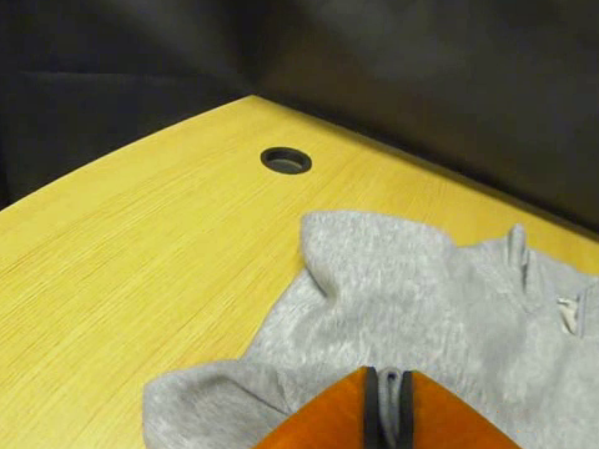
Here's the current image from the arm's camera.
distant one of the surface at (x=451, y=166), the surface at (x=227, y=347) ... the surface at (x=451, y=166)
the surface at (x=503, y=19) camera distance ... 0.296 metres
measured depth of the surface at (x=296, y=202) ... 0.325 metres
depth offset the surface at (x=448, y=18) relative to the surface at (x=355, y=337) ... 0.144 metres
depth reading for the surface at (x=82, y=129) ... 0.471 metres
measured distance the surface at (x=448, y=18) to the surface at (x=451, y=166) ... 0.189 metres
